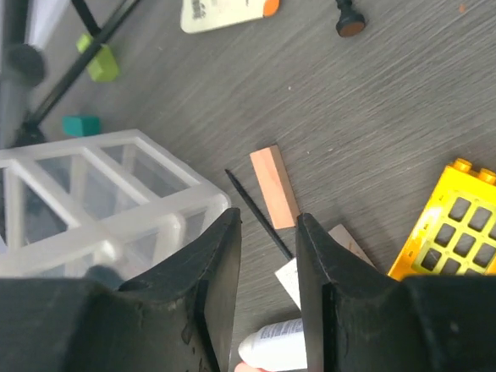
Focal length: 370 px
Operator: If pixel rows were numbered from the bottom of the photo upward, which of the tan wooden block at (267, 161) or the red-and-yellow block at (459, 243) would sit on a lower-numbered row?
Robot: the red-and-yellow block
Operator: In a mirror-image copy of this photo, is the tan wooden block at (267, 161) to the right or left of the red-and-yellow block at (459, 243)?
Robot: right
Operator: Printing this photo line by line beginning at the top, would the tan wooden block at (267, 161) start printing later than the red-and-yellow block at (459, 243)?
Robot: no
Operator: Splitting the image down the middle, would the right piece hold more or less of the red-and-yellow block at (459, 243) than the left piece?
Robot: more
